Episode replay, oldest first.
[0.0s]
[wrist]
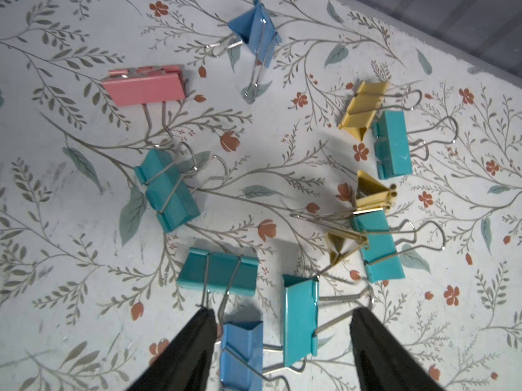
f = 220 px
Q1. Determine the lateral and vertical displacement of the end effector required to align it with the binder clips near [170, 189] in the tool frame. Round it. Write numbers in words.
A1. Seven centimetres to the left and two centimetres up.

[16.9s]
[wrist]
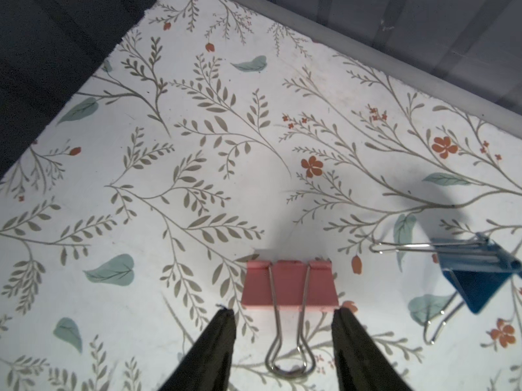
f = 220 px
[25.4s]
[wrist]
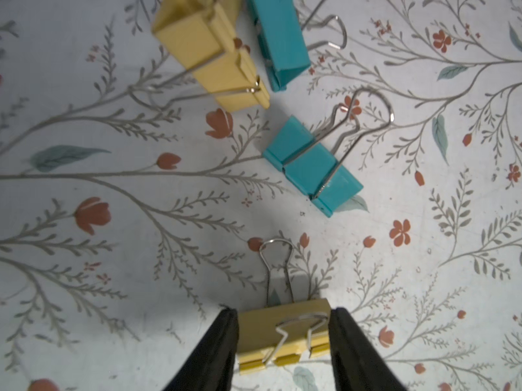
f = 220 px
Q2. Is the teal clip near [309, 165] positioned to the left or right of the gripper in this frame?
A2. Right.

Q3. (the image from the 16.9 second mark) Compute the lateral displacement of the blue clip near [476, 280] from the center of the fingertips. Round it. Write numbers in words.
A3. Eight centimetres to the right.

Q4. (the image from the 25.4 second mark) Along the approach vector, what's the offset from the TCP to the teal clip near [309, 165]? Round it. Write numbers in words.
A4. Five centimetres.

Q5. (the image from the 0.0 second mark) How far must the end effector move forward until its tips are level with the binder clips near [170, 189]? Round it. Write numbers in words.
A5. Seven centimetres.

